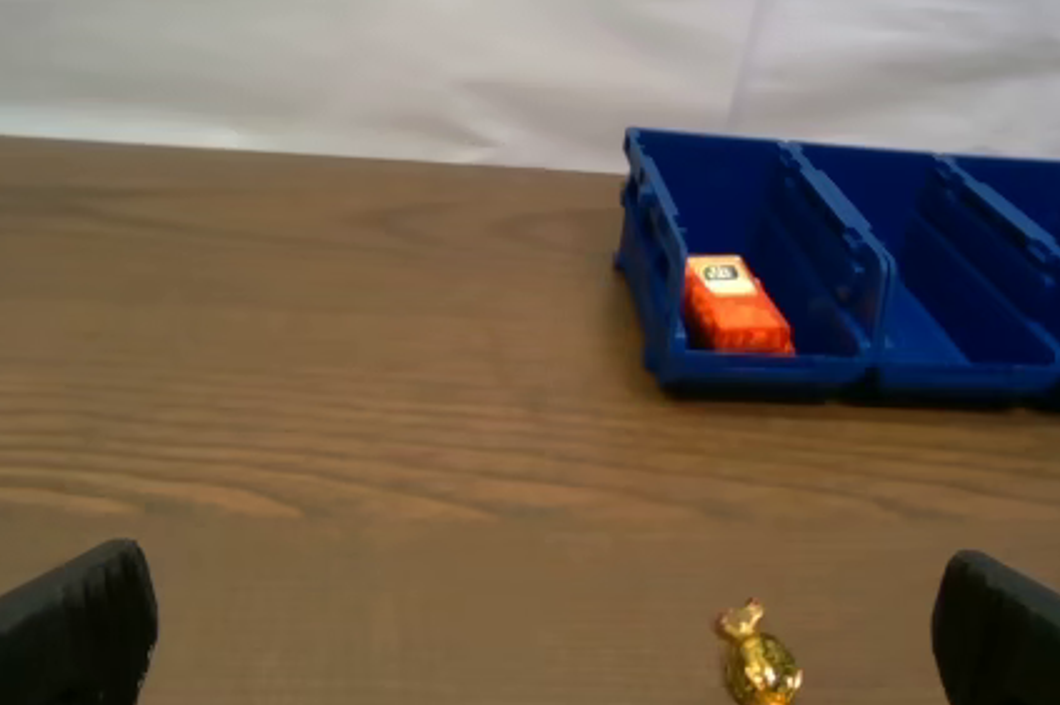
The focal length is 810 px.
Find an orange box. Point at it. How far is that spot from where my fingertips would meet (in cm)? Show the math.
Where the fingertips would meet: pixel (529, 599), depth ≈ 9.6 cm
Orange box: pixel (731, 313), depth ≈ 38.4 cm
Forward = object depth − fingertip depth = 38.4 − 9.6 = 28.8 cm
Right of the fingertips ≈ 9.6 cm
Down from the fingertips ≈ -2.9 cm
Straight-line distance = √(forward² + right² + down²) = √(28.8² + 9.6² + (-2.9)²) = 30.5 cm
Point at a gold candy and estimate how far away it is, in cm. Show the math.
Position in the image: (758, 661)
Edges: (730, 694), (797, 665)
Size in pixels = √((797 − 730)² + (694 − 665)²) = 73 px
Actual size ≈ 2.5 cm
Distance from the camera = focal length × actual size ÷ size in pixels = 810 × 2.5 ÷ 73 = 27.7 cm
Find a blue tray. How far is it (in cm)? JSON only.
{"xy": [976, 276], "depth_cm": 44.2}
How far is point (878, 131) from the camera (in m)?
0.618
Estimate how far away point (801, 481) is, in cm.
35.7
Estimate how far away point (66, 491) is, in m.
0.314
